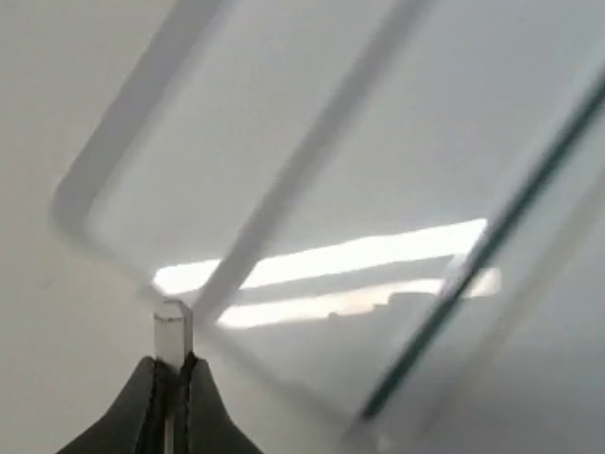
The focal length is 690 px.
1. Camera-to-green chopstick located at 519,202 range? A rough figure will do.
About 30 centimetres.
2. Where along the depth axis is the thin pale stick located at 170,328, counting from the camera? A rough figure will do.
It's 13 centimetres away.
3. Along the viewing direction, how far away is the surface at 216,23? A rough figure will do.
The depth is 33 centimetres.
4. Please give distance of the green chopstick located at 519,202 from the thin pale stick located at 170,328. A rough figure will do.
About 20 centimetres.
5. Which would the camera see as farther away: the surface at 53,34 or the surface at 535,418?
Probably the surface at 53,34.
